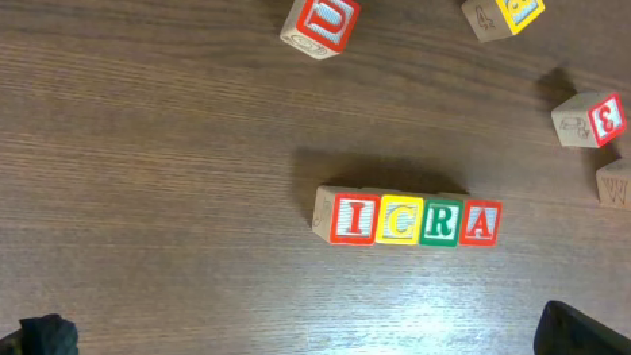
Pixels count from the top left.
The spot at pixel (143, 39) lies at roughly 9.3 inches from the camera.
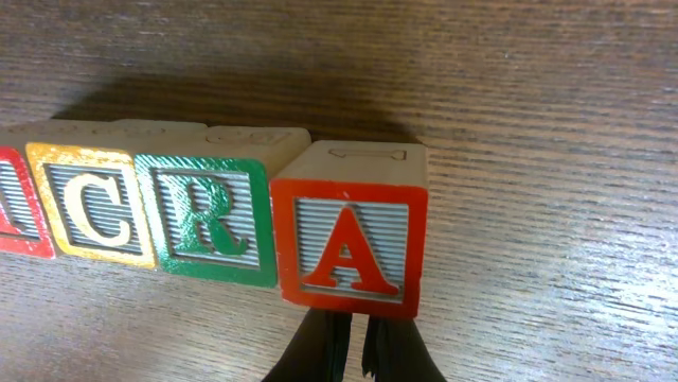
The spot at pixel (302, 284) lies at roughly 2.8 inches from the camera.
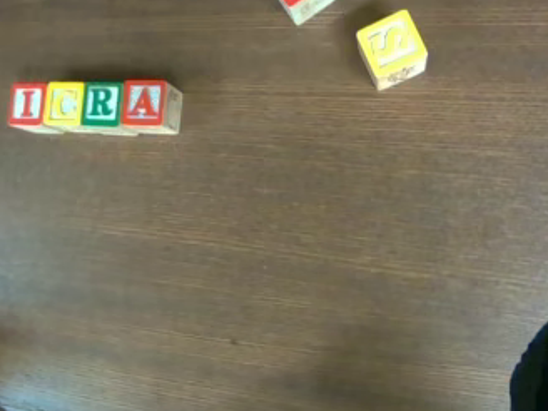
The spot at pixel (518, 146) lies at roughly 12.9 inches from the camera.
